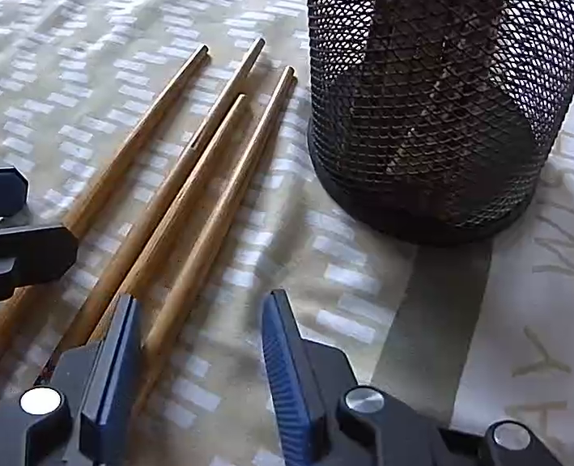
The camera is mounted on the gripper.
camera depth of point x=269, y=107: 6.7 inches
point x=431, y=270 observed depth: 5.4 inches
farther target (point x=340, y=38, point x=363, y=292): Point x=363, y=292
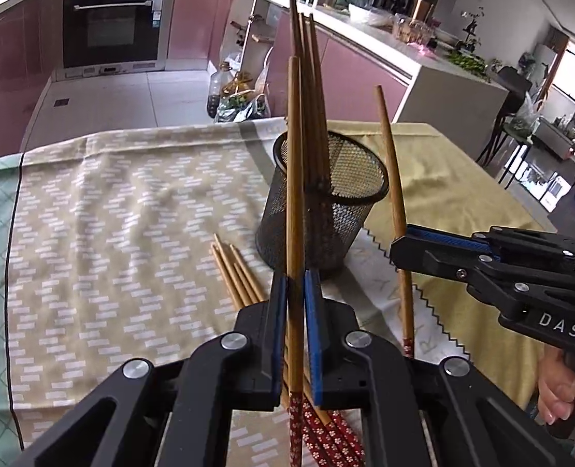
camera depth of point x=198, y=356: 3.0 inches
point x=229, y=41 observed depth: 71.1 inches
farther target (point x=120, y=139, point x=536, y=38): Point x=536, y=38
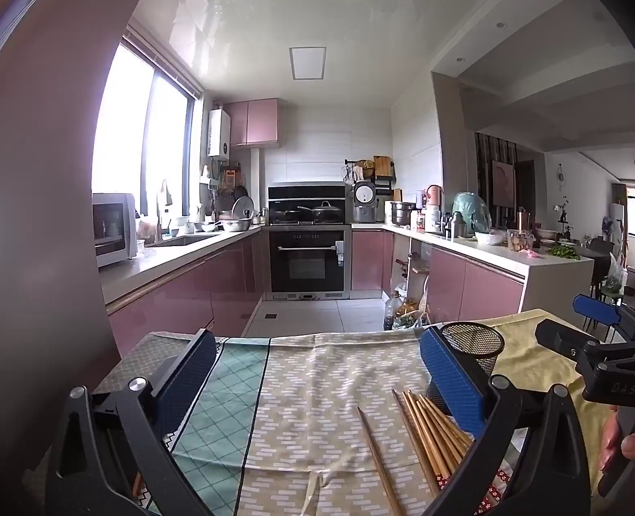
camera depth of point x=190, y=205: 87.1 inches
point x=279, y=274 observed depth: 101.1 inches
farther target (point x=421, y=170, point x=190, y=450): Point x=421, y=170
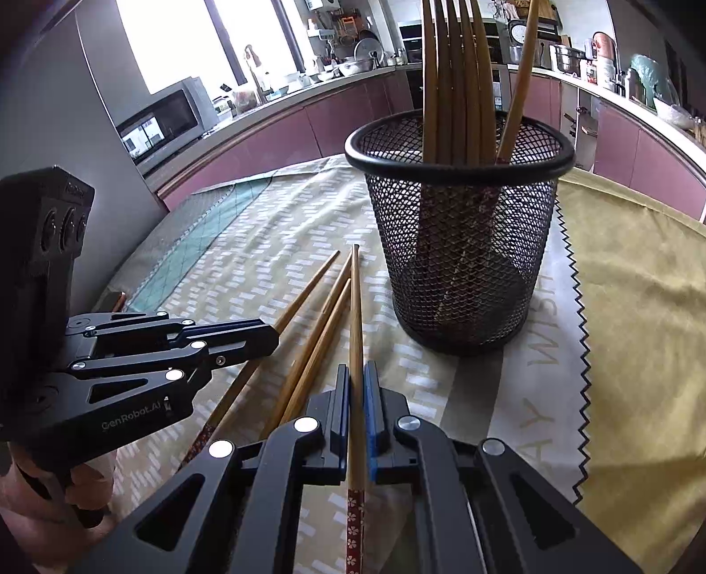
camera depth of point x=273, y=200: 12.1 inches
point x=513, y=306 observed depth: 4.1 inches
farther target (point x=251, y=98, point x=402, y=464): Point x=251, y=98
